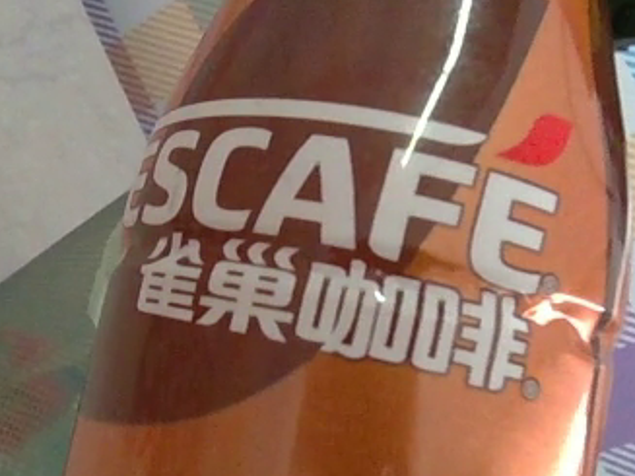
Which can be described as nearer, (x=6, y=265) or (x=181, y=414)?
(x=181, y=414)

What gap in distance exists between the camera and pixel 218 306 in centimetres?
6.5

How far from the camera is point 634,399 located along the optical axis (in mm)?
728

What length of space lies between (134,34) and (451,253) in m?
0.85

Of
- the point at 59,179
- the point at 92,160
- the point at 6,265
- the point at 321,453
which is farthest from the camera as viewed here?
the point at 92,160

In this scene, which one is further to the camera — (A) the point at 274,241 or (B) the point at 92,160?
(B) the point at 92,160

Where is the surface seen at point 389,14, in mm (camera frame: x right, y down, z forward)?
(6, -20, 70)

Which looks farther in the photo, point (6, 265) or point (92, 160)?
point (92, 160)

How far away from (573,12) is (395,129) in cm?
2.3

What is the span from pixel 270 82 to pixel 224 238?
0.59 inches

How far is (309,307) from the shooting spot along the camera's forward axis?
0.06 m

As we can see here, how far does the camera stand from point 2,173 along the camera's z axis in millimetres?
555

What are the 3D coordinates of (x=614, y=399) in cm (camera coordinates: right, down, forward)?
(28.1, 15.4, 73.3)

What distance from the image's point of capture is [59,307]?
30.6 cm

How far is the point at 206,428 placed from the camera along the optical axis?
0.205ft

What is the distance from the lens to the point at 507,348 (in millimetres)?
65

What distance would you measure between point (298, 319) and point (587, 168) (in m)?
0.03

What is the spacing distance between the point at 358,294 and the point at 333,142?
1.3 cm

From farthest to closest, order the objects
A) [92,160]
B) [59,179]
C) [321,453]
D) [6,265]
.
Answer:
[92,160] → [59,179] → [6,265] → [321,453]

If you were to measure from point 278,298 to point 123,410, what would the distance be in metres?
0.02

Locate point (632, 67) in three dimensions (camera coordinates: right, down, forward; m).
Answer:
(0.278, -0.151, 0.699)

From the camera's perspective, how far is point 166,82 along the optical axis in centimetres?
85.1

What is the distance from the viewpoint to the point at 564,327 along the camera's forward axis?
67 millimetres
